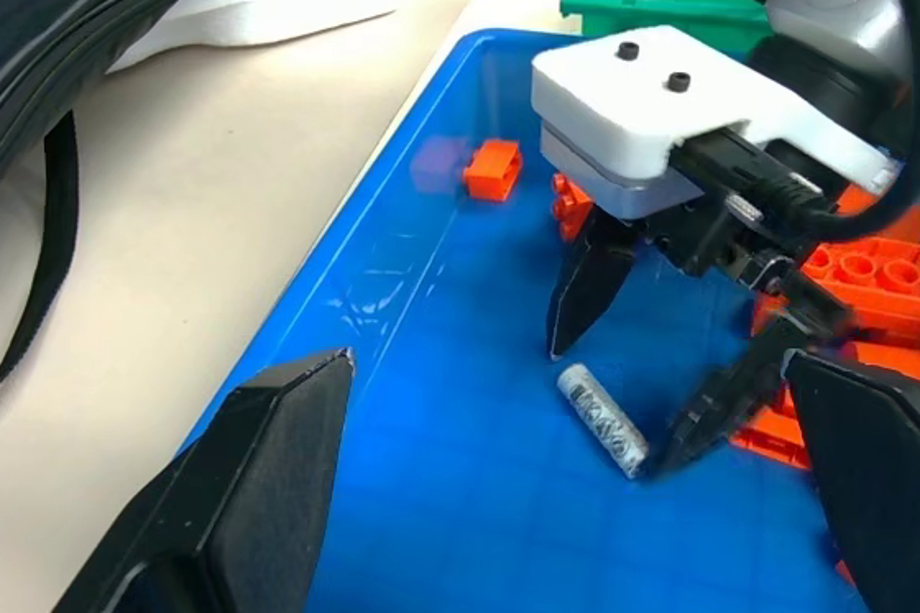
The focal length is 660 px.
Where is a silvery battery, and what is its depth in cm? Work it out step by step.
Location: (603, 423)
Edge pixels: (566, 370), (641, 464)
Span in pixels = sqrt((641 - 566)**2 + (464 - 370)**2) = 120 px
Physical span ~ 4.3 cm
Depth = focal length * physical span / span in pixels = 660 * 4.3 / 120 = 23.6 cm
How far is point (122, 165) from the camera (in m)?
0.361
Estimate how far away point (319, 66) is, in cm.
42.0
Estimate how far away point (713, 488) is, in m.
0.221
